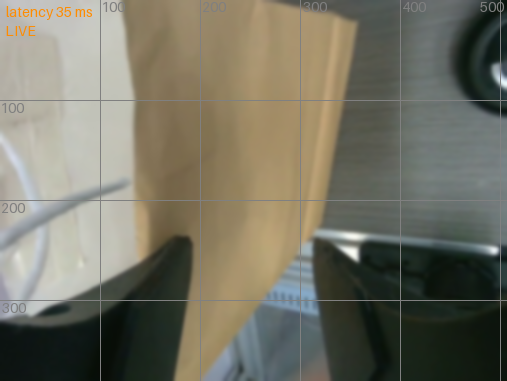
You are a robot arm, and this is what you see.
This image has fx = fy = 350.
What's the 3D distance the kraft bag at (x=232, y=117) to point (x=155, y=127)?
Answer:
0.049 m
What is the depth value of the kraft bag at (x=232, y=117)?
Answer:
0.163 m
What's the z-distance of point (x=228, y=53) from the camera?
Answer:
0.151 m
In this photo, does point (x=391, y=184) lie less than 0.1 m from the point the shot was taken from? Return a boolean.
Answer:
false
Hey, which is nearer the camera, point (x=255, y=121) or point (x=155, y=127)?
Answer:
point (x=155, y=127)
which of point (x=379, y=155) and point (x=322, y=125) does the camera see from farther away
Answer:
point (x=379, y=155)
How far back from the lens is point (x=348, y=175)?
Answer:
0.368 m
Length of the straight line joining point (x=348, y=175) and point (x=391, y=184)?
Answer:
0.045 m
